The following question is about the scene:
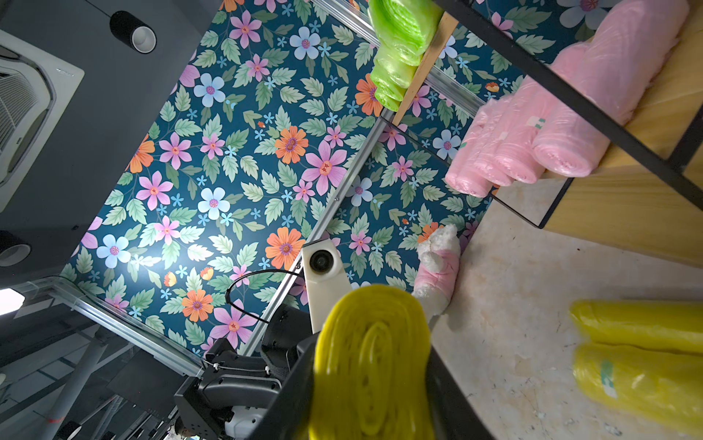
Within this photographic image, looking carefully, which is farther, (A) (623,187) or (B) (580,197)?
(B) (580,197)

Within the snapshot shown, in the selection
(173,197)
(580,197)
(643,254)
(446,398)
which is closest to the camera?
(446,398)

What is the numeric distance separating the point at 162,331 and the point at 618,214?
0.99 metres

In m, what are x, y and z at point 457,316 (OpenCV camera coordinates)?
(0.217, 0.220, 0.566)

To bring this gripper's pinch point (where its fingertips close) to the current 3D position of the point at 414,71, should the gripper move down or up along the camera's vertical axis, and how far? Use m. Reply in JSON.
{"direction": "up", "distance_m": 0.190}

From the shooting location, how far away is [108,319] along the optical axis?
614mm

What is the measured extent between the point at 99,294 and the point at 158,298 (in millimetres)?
141

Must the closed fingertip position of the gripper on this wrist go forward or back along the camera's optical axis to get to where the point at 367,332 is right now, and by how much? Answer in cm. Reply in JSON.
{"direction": "back", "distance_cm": 1.8}

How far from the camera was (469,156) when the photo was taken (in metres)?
0.36

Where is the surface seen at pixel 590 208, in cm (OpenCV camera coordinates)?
(36.5, -0.8, 39.5)

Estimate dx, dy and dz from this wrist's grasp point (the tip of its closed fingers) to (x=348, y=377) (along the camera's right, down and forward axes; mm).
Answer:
(-5, -6, -23)

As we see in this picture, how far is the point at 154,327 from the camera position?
653 mm

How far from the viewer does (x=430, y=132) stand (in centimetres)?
74.1

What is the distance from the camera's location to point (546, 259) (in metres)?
0.43

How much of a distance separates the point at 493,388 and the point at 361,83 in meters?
0.72

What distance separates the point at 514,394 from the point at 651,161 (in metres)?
0.34

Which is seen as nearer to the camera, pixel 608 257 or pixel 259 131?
pixel 608 257

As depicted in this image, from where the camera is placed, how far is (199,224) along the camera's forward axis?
26.17 inches

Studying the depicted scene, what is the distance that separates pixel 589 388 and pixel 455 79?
0.70m

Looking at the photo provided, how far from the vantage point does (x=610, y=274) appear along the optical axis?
1.065 ft

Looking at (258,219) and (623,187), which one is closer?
(623,187)

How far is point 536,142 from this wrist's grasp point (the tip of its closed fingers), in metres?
0.22

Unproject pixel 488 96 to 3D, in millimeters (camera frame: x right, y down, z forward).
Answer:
(351, -306, 687)

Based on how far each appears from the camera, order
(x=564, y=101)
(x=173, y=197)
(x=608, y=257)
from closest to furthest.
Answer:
1. (x=564, y=101)
2. (x=608, y=257)
3. (x=173, y=197)

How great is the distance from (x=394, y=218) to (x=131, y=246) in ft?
2.35

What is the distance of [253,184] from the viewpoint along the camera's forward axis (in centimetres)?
68.5

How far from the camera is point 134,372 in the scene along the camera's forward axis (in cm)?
65.1
